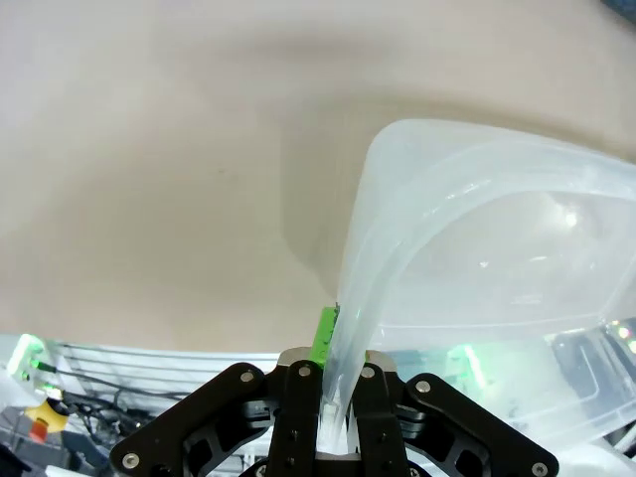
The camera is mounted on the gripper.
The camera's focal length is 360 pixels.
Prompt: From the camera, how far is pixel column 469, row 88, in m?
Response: About 0.182 meters.

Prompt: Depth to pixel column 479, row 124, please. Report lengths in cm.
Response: About 19.3 centimeters.

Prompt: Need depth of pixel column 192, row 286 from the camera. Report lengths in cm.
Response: About 24.4 centimeters.

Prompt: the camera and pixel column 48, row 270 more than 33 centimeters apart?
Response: No.

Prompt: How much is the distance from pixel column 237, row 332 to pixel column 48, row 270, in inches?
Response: About 6.4 inches.

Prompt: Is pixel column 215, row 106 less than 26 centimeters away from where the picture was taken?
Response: Yes.

